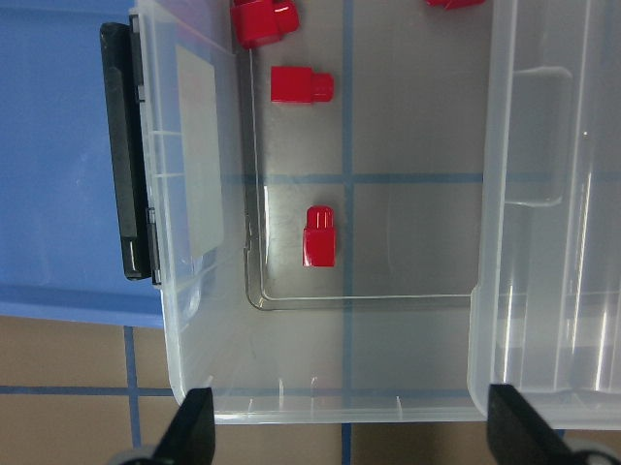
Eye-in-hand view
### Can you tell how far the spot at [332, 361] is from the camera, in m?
0.492

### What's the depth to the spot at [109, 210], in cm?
47.0

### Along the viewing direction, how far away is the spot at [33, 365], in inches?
20.0

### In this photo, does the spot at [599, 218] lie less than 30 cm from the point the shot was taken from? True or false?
False.

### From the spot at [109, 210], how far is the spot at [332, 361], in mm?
287

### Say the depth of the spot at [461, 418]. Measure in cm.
32.2

